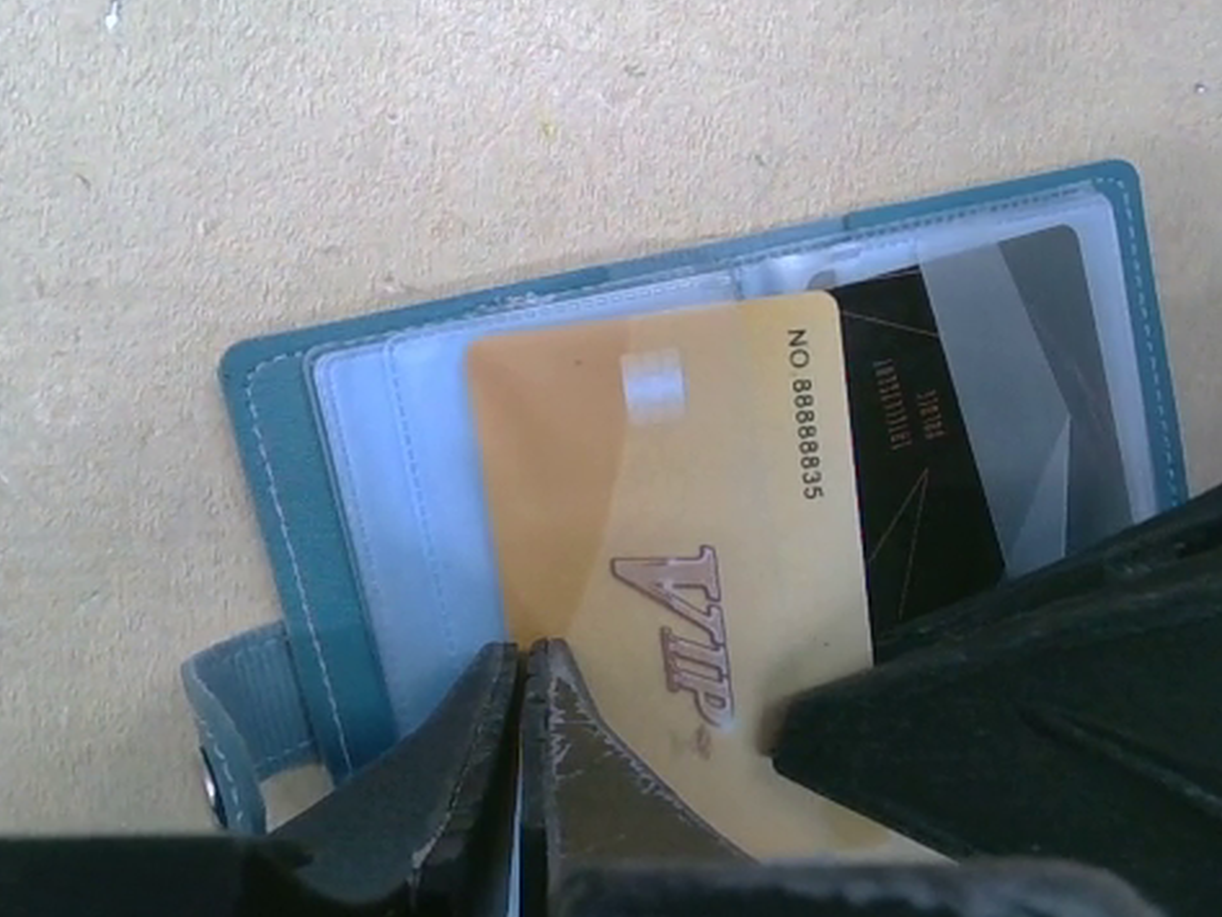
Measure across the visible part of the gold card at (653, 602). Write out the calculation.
Actual size: about 5.3 cm
Endpoints: (511, 625), (863, 570)
Apparent size = sqrt((863 - 511)^2 + (625 - 570)^2) = 356 px
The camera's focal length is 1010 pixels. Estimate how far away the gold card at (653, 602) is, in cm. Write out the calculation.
Depth = focal length * actual size / apparent size = 1010 * 5.3 / 356 = 15.0 cm
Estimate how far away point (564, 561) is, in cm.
15.0
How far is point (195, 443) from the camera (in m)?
0.145
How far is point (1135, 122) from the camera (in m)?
0.180
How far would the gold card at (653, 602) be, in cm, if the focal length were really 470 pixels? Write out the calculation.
Depth = focal length * actual size / apparent size = 470 * 5.3 / 356 = 7.0 cm
